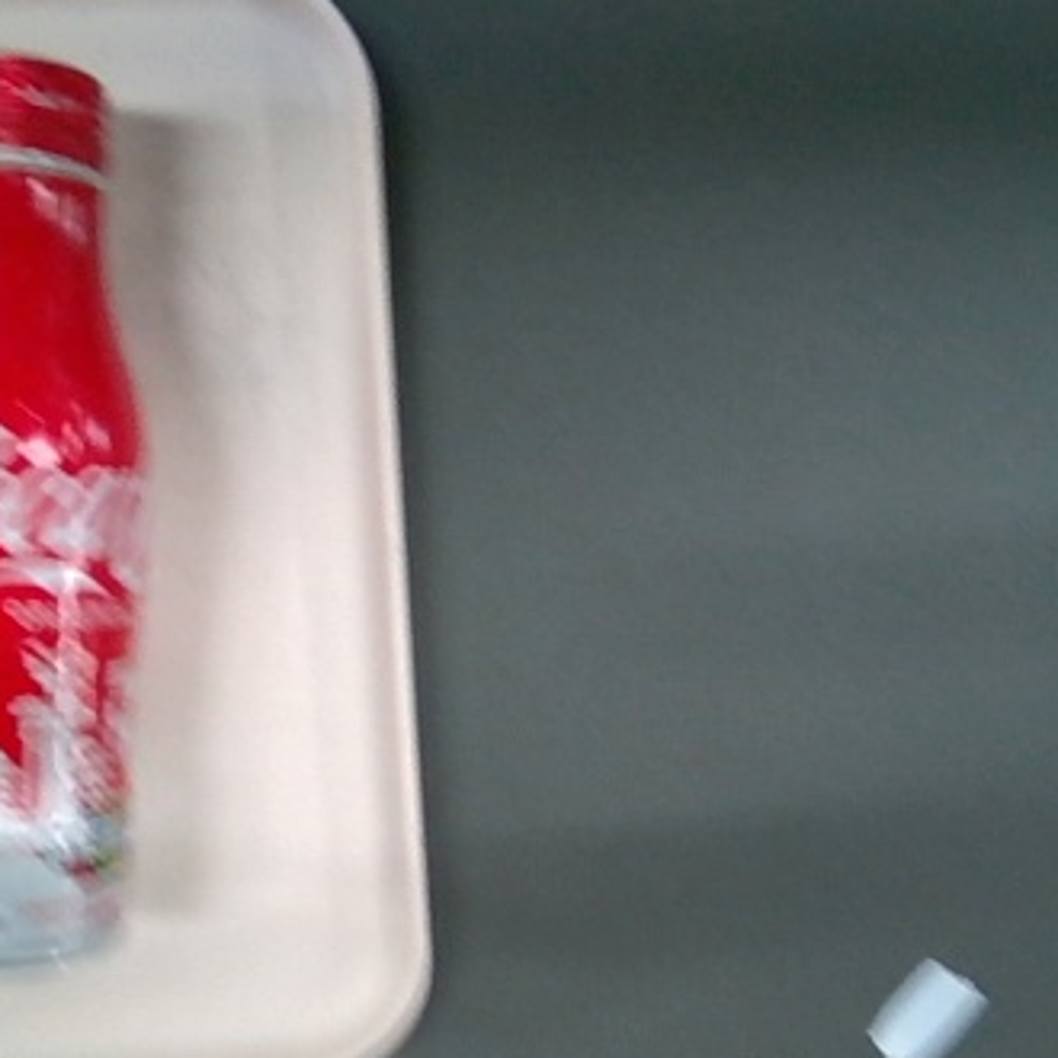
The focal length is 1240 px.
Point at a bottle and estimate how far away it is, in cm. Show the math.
Location: (20, 463)
Endpoints: (17, 56), (17, 963)
Apparent span = 963 - 56 = 907 px
True span ~ 19.0 cm
Distance = focal length * true span / apparent span = 1240 * 19.0 / 907 = 26.0 cm
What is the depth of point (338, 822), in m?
0.312
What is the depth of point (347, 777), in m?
0.310
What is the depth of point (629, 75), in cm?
29.4
